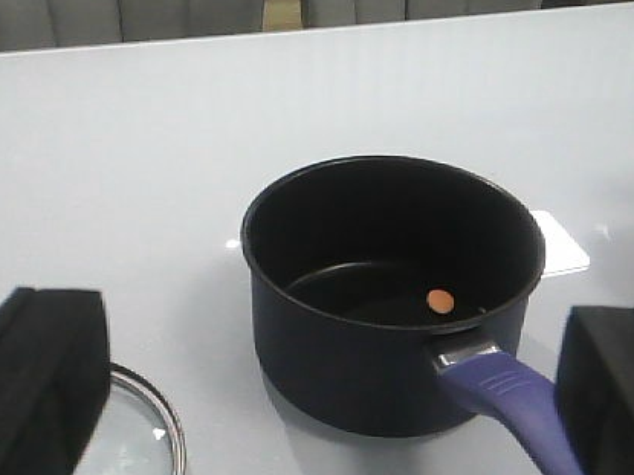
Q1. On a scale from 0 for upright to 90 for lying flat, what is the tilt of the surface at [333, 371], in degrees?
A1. 5 deg.

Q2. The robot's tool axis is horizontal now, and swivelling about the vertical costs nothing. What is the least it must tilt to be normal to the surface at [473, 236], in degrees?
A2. 5 deg.

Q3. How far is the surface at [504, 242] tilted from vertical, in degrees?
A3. 6 deg.

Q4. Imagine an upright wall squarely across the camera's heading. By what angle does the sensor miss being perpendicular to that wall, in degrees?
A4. 54 deg.

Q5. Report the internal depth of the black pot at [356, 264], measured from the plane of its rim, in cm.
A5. 8.6 cm.

